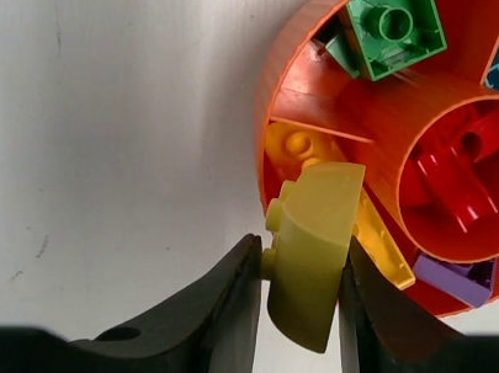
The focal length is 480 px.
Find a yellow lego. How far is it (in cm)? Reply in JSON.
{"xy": [311, 218], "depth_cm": 12.7}
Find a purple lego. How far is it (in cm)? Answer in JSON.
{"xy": [463, 281], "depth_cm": 19.4}
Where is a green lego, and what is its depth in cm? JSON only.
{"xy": [392, 25], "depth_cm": 18.0}
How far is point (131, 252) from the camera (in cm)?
28.0
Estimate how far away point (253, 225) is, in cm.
28.8
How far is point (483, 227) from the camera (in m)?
0.189
